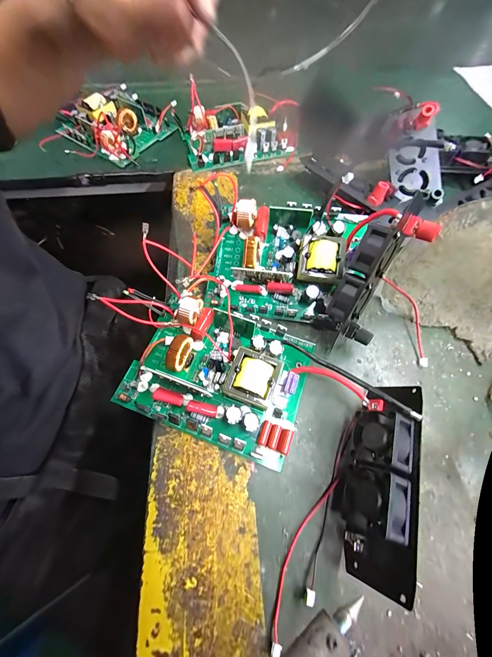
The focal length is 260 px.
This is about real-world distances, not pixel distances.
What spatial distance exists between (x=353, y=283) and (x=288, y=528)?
0.208 m

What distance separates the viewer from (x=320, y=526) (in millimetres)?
213

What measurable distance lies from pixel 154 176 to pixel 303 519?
0.481 metres

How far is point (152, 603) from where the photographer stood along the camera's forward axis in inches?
7.48

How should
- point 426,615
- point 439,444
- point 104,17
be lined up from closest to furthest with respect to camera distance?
point 104,17 < point 426,615 < point 439,444

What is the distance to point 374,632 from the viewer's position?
0.184 meters

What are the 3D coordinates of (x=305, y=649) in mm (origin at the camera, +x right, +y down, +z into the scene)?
(31, 165, 134)

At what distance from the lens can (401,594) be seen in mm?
159

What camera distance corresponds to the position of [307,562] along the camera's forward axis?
20.1 centimetres

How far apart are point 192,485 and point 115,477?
0.557 feet

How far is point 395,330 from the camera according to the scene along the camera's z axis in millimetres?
286

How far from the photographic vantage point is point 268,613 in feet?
0.623

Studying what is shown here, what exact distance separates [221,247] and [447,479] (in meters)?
0.312

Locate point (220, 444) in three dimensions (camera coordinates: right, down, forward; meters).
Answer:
(-0.023, 0.105, 0.236)

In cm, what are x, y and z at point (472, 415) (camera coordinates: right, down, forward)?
(21.5, 8.2, 24.7)

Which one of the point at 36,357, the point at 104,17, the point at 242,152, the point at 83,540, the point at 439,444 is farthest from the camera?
the point at 242,152

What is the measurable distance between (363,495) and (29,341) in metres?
0.337

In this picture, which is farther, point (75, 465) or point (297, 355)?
point (75, 465)

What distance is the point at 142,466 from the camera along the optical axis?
0.339m

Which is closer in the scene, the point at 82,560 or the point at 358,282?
the point at 358,282

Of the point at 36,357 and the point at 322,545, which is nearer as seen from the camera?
the point at 322,545

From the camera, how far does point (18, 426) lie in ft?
0.891

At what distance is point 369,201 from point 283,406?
0.268m
